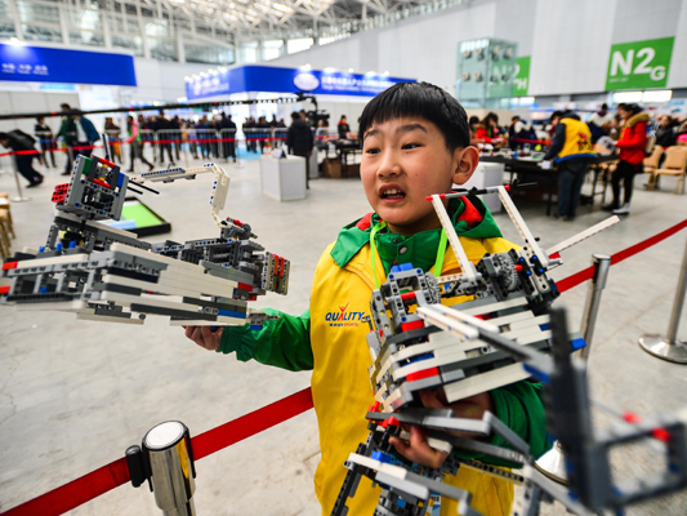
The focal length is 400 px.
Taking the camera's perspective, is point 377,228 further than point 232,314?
Yes

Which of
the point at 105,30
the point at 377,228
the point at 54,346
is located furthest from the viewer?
the point at 105,30

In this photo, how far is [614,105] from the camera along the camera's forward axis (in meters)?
15.6

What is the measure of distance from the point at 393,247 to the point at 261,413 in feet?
2.14

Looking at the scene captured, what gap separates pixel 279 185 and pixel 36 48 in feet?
41.9

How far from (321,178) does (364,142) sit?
10.9 metres

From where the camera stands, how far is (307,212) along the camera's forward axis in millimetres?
7209

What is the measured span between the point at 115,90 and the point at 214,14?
10.5 metres

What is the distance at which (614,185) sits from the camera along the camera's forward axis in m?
6.73

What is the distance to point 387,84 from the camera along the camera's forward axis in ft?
70.8

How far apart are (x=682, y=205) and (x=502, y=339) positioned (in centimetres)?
937

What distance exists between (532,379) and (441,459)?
12.1 inches

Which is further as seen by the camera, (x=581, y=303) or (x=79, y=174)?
(x=581, y=303)

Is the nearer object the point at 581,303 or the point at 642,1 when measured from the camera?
the point at 581,303

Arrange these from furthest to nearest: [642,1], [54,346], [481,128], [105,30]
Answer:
[105,30]
[642,1]
[481,128]
[54,346]

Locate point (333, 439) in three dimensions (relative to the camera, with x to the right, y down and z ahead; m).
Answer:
(-0.03, 0.50, 1.11)

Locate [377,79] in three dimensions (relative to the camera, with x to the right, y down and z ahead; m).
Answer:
(1.79, -9.40, 20.83)

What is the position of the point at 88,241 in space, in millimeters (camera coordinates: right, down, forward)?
(-571, -36, 915)

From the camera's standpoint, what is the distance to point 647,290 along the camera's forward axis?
153 inches

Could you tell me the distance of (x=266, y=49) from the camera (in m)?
33.0

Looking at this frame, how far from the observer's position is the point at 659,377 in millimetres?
2653

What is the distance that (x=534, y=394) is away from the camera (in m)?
0.77

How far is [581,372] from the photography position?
14.9 inches
